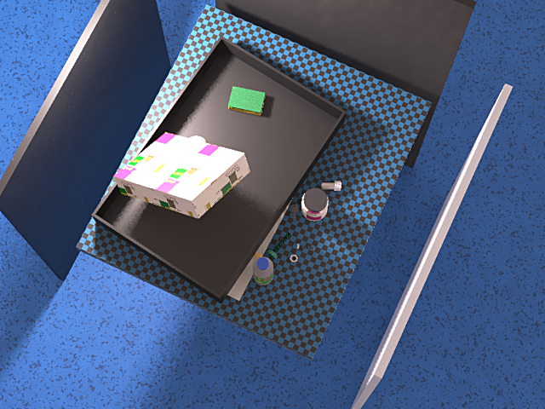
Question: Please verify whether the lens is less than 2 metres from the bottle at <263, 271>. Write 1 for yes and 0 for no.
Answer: 0

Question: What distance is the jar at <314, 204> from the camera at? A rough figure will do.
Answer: 3.0 metres.

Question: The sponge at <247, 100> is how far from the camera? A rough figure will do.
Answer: 3.1 metres.

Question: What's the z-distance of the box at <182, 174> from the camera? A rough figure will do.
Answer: 2.9 metres.

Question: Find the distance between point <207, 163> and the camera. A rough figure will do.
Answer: 2.9 metres.

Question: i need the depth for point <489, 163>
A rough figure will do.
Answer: 3.9 metres.

